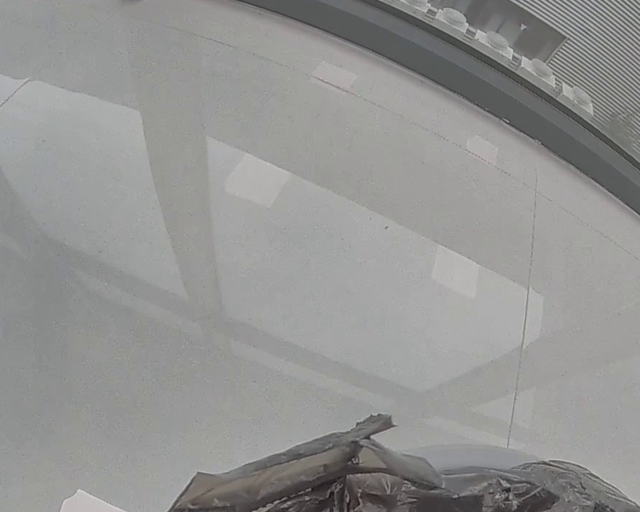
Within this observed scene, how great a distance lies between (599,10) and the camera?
0.472 metres

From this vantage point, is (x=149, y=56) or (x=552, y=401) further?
(x=149, y=56)

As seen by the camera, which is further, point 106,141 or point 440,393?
point 106,141

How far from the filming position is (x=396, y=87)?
59.6 centimetres

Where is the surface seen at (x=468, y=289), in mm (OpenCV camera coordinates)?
(178, 37, 429)

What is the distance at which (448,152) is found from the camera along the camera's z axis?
0.542 metres

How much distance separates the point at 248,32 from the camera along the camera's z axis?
59.7 centimetres

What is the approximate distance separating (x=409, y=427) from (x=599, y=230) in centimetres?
49.9

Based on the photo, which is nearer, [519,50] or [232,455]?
[232,455]

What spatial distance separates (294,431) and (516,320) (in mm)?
300

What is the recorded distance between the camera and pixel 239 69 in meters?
0.545

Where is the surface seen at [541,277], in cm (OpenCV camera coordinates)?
(30.3, 2.2, 46.2)

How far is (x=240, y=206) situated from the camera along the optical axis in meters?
0.429

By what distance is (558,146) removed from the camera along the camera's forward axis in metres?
0.608

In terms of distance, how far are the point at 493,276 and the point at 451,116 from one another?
0.294 meters

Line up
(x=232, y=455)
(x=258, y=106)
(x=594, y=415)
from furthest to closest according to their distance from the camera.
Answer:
1. (x=258, y=106)
2. (x=594, y=415)
3. (x=232, y=455)

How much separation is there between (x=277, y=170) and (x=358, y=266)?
0.512 feet

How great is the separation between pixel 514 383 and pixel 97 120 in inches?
23.89

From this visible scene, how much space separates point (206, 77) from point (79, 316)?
362 mm

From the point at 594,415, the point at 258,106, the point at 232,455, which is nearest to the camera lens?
the point at 232,455

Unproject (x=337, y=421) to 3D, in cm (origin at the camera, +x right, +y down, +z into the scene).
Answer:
(1.3, 15.3, 33.0)

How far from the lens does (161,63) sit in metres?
0.528

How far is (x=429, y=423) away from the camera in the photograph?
340 mm
